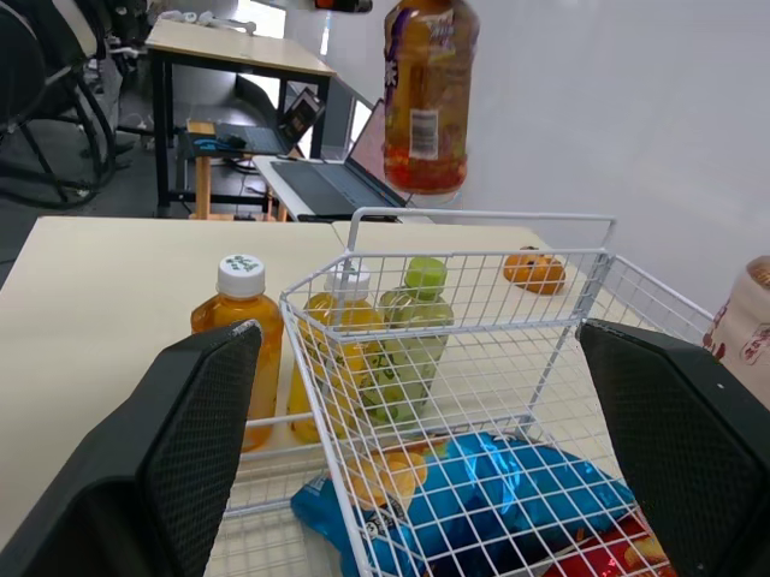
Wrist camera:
**In a camera coordinate system whose z axis points into the scene, would the white cap seen at (242, 271) sit at a lower z than the laptop?**
yes

**Which of the image's two halves, left or right, should you print if you want the white cap seen at (242, 271) out of the print?**
right

**Which side of the green bottle seen at (415, 305), left or right in the camera view, faces away from the white cap seen at (242, 271)?**
right

